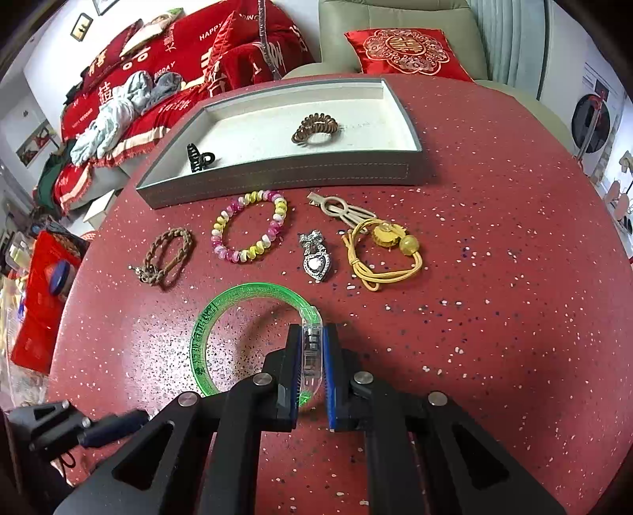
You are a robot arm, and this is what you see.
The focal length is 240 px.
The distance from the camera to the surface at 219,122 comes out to 33 centimetres.
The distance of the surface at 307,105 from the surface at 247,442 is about 38 centimetres.
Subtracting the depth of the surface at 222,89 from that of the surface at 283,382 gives -57 centimetres.
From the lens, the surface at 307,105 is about 30 centimetres away.
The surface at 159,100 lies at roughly 91 centimetres from the camera.
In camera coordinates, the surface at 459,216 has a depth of 17 centimetres.
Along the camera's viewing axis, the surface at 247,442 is 5 centimetres out.
